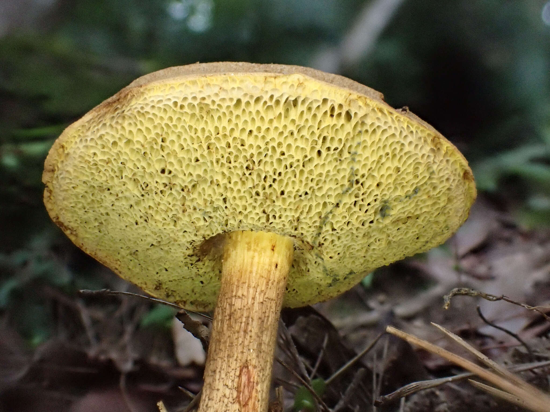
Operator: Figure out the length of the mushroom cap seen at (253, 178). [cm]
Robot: It comes to about 7 centimetres.
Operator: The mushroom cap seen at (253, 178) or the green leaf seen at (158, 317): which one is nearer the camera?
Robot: The mushroom cap is in front.
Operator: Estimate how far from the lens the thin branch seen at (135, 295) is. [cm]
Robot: That's 8 centimetres.
